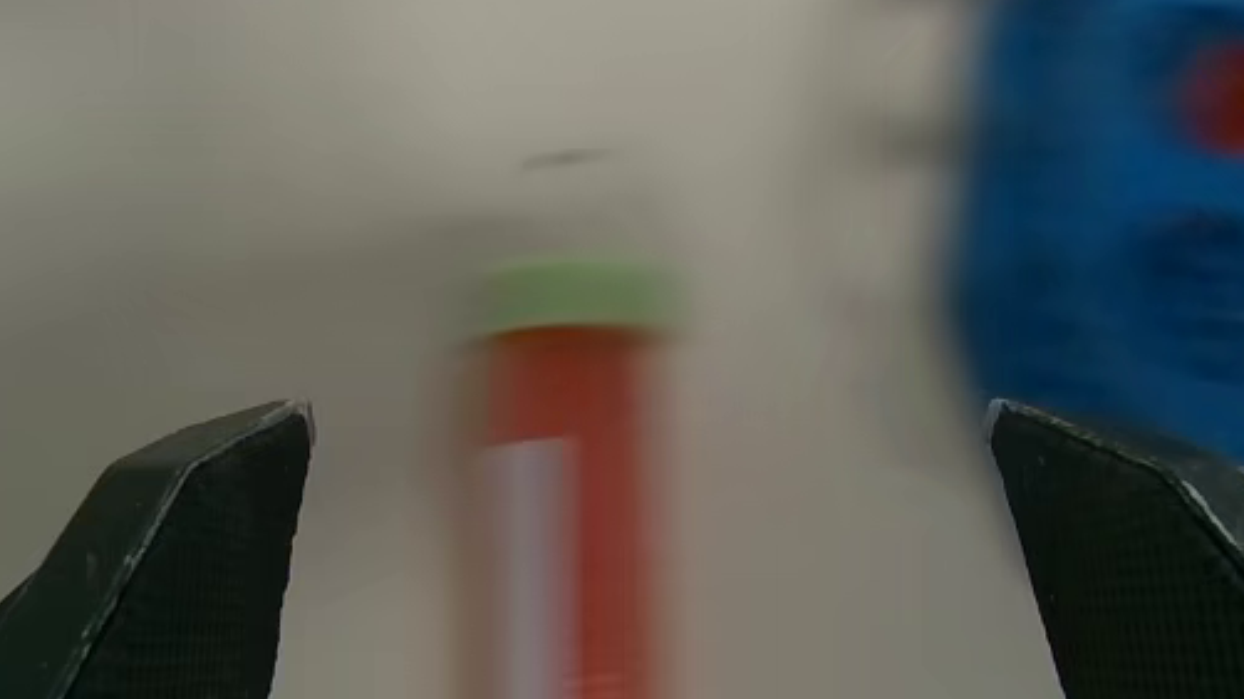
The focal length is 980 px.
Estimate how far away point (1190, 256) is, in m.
0.157
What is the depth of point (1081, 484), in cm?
8.3
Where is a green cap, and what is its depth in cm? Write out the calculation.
Location: (531, 296)
Edges: (576, 258), (577, 325)
Span in pixels = √((577 - 576)² + (325 - 258)²) = 67 px
Actual span ≈ 1.1 cm
Depth = focal length × actual span / span in pixels = 980 × 1.1 / 67 = 16.1 cm
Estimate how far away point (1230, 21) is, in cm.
16.3
